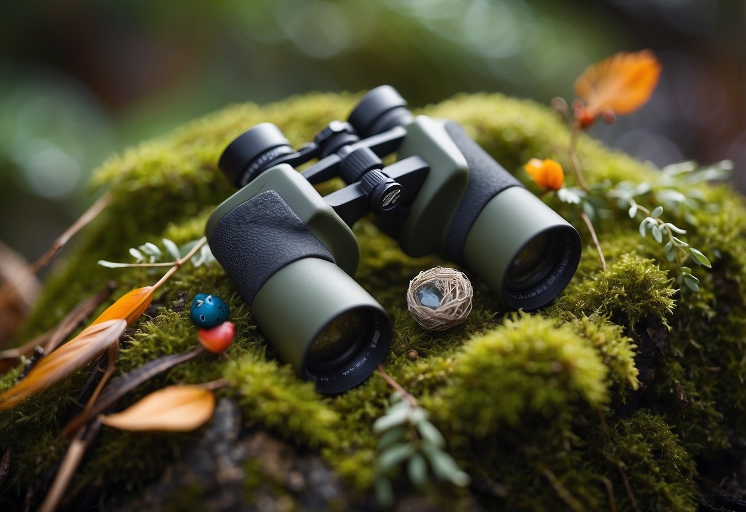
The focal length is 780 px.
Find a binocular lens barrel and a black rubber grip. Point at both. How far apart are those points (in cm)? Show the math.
Binocular lens barrel: at (323, 323), depth ≈ 32.1 cm
Black rubber grip: at (476, 189), depth ≈ 38.1 cm
Gap across the image ≈ 9.2 cm
Depth gap = 38.1 - 32.1 = 6.0 cm
Straight-line distance = √(gap across the image² + depth gap²) = √(9.2² + 6.0²) = 11.0 cm
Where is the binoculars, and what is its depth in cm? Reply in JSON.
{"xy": [403, 204], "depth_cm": 39.3}
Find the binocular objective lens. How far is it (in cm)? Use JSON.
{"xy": [339, 341], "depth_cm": 35.0}
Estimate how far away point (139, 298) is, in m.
0.356
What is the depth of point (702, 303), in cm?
38.4
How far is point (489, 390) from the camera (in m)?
0.306
